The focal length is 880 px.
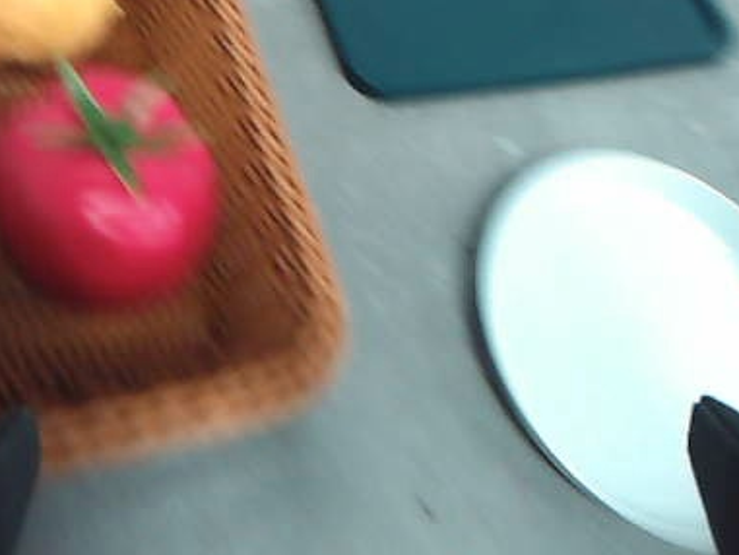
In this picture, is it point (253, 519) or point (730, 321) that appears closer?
point (253, 519)

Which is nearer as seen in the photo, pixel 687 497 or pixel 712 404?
pixel 712 404

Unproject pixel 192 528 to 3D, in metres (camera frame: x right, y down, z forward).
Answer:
(-0.064, 0.090, 0.326)

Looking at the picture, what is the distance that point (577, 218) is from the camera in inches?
17.44

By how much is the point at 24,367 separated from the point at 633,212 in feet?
0.988

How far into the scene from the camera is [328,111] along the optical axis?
0.429 metres

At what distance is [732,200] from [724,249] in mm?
26

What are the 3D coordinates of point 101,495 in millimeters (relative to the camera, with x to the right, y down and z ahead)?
(-95, 78, 322)

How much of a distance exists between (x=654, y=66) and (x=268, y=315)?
12.28 inches

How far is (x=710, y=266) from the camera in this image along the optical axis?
0.458 metres

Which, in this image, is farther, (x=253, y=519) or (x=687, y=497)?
(x=687, y=497)

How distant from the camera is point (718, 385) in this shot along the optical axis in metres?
0.427

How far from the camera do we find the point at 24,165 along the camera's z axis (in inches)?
11.21

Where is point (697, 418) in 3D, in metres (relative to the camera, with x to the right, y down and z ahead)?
(0.045, 0.019, 0.122)

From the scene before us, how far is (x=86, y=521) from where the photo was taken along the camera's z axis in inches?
12.47

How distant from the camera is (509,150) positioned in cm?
45.5

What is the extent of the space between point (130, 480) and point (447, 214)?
18.9cm

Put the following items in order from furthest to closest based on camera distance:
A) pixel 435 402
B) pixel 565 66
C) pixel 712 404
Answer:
pixel 565 66 > pixel 435 402 > pixel 712 404

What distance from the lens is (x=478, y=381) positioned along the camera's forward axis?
0.390m

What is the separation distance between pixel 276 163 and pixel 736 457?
241mm

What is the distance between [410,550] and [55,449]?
148 millimetres

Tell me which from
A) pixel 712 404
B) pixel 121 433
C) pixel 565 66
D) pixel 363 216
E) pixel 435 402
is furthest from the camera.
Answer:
pixel 565 66

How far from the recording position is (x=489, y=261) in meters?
0.407
